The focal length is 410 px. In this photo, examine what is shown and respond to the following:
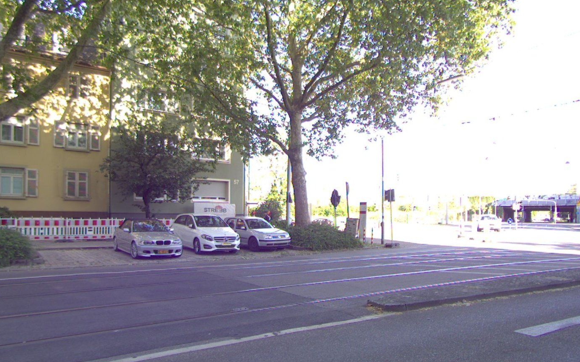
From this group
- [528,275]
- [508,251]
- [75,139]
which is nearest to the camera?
[528,275]

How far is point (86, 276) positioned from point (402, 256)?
989 cm

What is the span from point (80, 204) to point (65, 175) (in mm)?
1916

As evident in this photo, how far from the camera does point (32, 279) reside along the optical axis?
816cm

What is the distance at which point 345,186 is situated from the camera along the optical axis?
20.9 metres

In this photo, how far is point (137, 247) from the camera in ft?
45.0

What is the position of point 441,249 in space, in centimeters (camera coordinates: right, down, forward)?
(621, 272, 1733)

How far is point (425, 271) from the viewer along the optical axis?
33.8ft

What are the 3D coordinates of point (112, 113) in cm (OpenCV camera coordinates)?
(-1135, -414, 2585)

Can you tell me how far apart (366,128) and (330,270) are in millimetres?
16302

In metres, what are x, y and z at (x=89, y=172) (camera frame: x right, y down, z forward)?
(-12.62, -0.55, 25.18)

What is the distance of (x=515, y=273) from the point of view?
373 inches

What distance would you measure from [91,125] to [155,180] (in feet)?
22.0

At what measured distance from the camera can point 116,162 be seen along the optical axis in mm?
22265

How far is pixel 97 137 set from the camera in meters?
25.5

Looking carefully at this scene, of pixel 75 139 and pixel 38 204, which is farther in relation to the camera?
pixel 75 139

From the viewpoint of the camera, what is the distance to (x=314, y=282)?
27.7ft

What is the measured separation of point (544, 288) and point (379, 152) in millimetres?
15661

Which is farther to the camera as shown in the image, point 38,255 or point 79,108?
point 79,108

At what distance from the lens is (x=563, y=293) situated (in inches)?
314

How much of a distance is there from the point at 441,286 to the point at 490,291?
0.93 meters

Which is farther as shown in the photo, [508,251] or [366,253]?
[508,251]

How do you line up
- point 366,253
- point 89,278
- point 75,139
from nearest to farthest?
point 89,278 < point 366,253 < point 75,139
